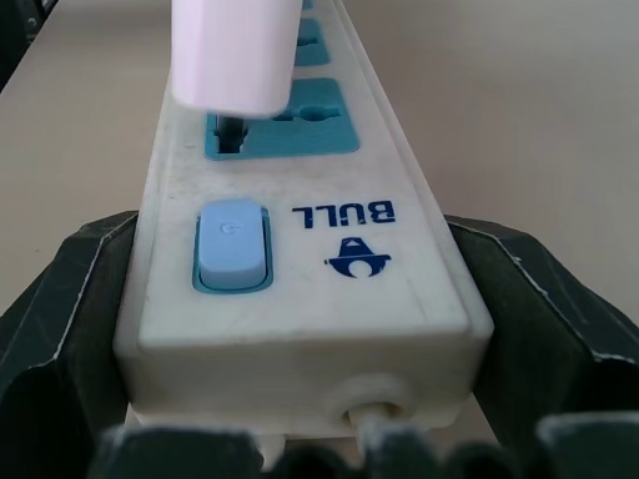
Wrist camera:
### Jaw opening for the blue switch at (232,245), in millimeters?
11 mm

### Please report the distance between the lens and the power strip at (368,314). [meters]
0.071 m

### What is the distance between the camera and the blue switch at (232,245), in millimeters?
77 mm

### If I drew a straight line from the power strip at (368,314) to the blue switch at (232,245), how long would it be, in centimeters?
2.3 cm

